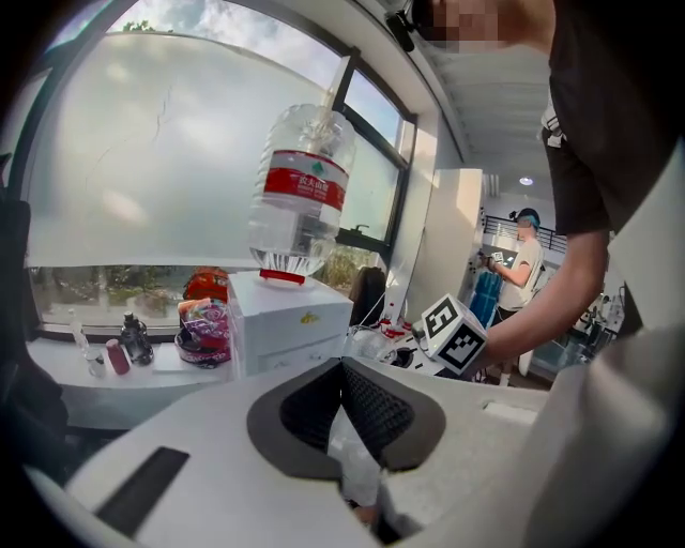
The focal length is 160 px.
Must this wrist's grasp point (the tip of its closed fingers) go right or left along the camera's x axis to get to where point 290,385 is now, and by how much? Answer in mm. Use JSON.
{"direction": "left", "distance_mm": 33}

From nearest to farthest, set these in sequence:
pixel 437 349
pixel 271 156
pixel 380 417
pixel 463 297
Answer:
1. pixel 380 417
2. pixel 437 349
3. pixel 271 156
4. pixel 463 297

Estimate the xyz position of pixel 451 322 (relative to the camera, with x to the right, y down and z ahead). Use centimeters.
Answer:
(14.1, 6.4, 17.9)

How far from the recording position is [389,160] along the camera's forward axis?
1257mm

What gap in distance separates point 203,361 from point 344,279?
1178 mm

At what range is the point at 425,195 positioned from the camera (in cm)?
129.0

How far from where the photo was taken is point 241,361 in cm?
31.1

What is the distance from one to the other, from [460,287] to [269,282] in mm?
1308

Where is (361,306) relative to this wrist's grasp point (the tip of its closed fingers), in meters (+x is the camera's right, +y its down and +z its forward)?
(0.146, 0.208, 1.118)

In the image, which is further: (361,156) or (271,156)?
(361,156)

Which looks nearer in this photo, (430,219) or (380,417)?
(380,417)

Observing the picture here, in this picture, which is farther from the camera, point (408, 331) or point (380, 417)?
point (408, 331)

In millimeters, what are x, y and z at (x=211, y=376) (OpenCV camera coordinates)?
(-542, 432, 496)

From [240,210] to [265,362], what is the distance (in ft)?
2.492

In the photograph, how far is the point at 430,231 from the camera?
49.78 inches

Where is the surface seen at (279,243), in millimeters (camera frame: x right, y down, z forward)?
(-136, -66, 341)

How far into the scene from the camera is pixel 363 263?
5.140ft

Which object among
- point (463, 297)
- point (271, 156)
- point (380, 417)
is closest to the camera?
point (380, 417)

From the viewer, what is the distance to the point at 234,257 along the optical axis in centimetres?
78.2

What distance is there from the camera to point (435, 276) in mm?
1234

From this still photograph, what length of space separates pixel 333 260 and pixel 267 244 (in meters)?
0.983

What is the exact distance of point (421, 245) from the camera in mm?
1327

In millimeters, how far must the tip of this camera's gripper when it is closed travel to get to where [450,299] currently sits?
182

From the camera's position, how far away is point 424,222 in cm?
130.3

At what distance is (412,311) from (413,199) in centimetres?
104.6

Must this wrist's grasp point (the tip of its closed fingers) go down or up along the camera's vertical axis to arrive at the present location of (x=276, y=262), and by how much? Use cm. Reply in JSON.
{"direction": "up", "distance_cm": 7.7}

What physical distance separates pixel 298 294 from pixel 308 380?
32.6 cm
